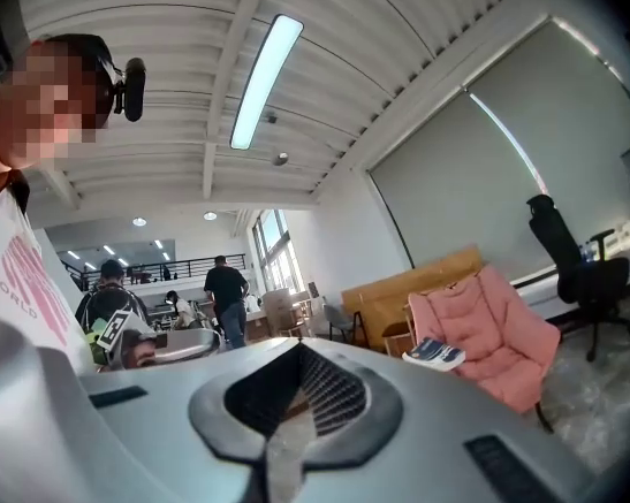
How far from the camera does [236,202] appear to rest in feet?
7.461

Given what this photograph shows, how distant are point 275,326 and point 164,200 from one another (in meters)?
2.466

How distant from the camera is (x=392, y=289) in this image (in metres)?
2.066

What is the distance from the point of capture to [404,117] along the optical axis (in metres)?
1.624

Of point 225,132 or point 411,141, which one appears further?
point 411,141

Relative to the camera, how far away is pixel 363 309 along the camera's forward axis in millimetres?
2408

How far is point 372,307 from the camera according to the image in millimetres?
2288

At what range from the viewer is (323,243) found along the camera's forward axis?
3.213 meters

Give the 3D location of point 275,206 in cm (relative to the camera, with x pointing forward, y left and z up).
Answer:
(276.0, 63.8, 74.4)

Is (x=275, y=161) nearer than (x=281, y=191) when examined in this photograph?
Yes

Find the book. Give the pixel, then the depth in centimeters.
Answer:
(433,355), 64.0 centimeters

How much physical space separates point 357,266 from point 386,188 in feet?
3.959

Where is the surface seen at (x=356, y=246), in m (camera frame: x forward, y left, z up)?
(2.597, -0.625, 0.070)

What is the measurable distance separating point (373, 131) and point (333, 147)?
584 millimetres

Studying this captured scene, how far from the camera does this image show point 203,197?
1986mm

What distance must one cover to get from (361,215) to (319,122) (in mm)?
1350

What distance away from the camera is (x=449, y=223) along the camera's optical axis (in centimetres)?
169.4

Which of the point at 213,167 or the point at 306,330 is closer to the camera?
the point at 213,167
